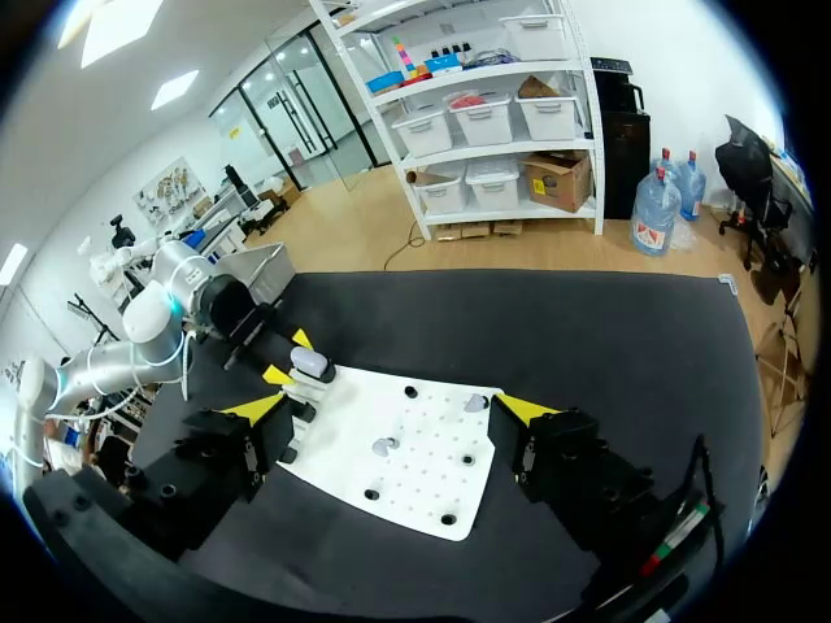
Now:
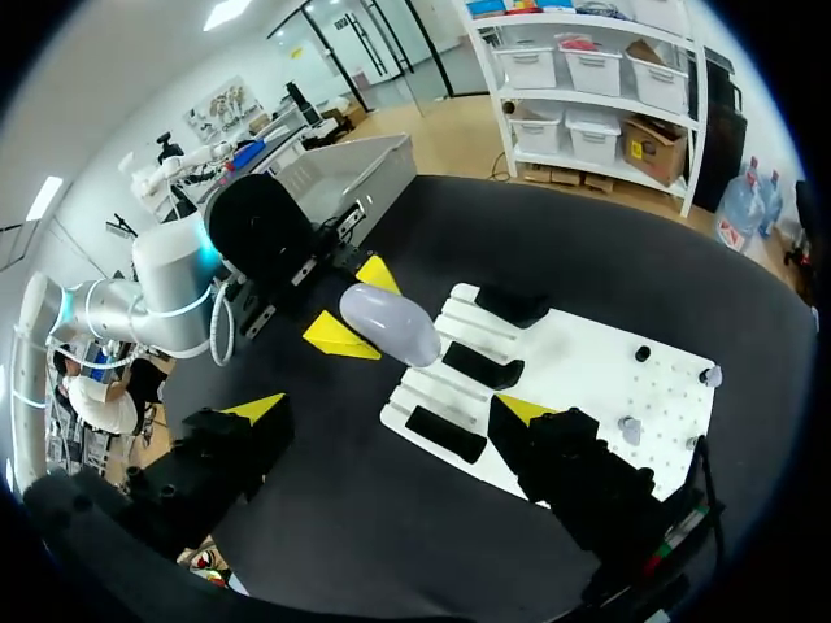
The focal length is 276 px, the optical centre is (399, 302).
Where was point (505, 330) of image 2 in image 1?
[320, 387]
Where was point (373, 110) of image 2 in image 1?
[306, 188]
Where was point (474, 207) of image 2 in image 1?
[322, 299]
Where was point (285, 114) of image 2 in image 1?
[225, 197]
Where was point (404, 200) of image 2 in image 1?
[283, 298]
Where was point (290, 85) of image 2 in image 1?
[228, 167]
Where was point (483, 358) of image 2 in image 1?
[297, 405]
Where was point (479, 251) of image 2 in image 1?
[318, 334]
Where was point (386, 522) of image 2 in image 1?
[262, 515]
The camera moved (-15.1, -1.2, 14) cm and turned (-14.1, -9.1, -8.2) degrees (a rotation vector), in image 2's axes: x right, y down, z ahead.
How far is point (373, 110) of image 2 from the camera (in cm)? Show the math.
Same point in image 1: (306, 188)
Lens distortion: too large to triangulate
Depth ~ 340.3 cm
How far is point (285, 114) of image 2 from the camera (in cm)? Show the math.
Same point in image 1: (225, 197)
Lens distortion: too large to triangulate
Depth ~ 294.8 cm
